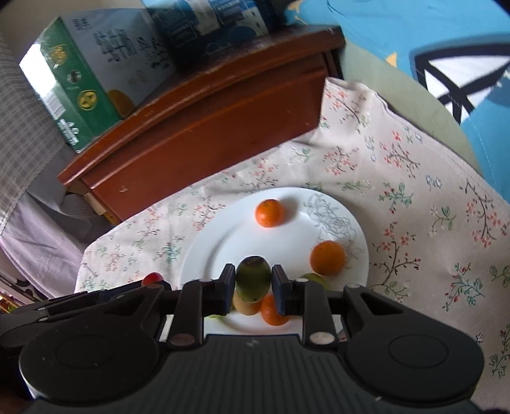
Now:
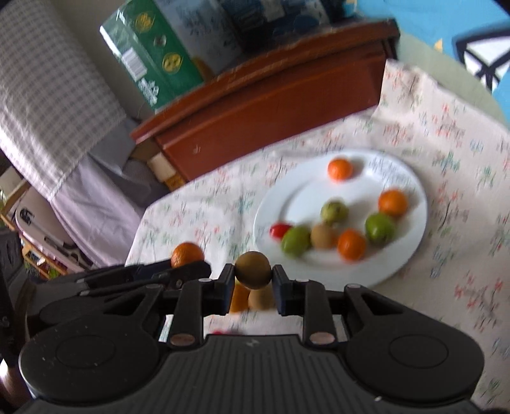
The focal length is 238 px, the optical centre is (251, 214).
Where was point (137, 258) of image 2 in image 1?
hidden
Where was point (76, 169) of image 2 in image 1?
[16, 208]
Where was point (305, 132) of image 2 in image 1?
[236, 164]
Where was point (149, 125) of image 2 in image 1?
[74, 166]
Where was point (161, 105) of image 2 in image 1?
[82, 146]
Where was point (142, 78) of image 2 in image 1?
[61, 117]
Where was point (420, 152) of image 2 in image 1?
[365, 184]
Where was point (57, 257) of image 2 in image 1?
[13, 295]
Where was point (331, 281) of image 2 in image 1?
hidden
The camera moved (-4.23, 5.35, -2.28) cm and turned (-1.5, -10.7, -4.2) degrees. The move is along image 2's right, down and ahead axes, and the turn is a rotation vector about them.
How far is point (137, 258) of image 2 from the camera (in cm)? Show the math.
Same point in image 1: hidden, so can't triangulate
Depth by eye ≈ 41.1 cm
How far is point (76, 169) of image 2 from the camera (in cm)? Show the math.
Same point in image 1: (16, 208)
Lens distortion: too large to triangulate
Depth by eye ≈ 50.3 cm
